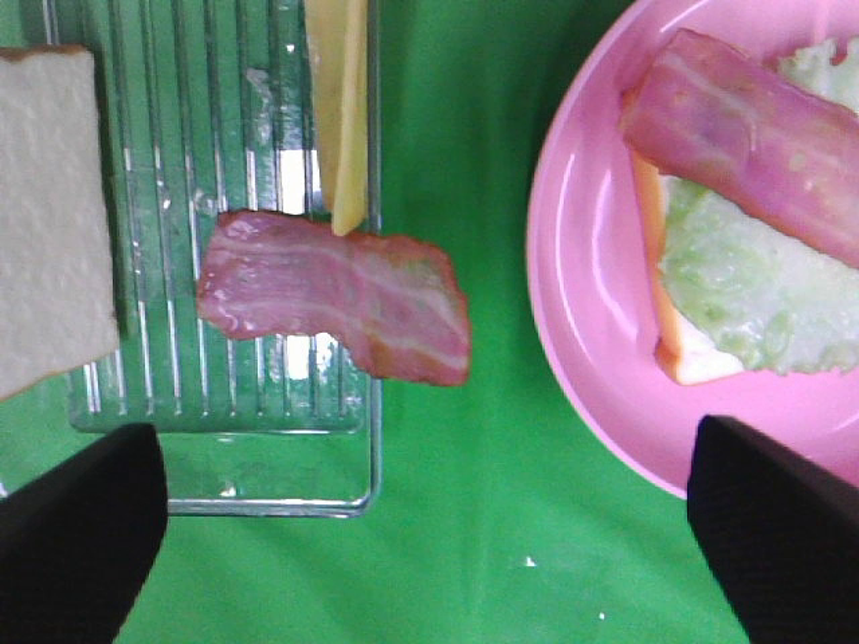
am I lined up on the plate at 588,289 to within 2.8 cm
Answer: No.
